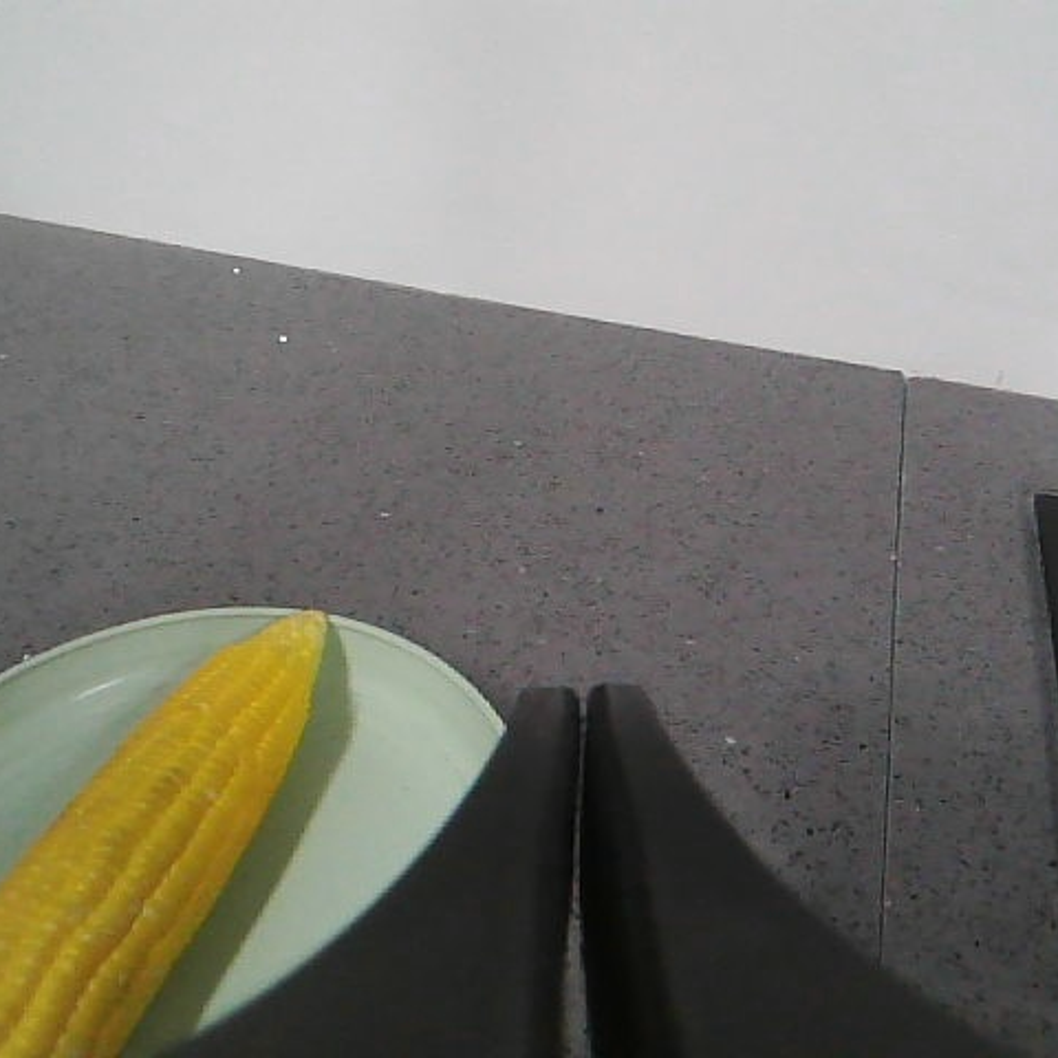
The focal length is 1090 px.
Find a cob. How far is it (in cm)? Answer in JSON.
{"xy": [49, 975], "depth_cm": 25.2}
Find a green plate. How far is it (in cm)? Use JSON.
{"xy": [402, 737], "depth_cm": 36.6}
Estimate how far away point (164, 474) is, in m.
0.49
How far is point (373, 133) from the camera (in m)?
0.61
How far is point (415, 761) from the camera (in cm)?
36.0
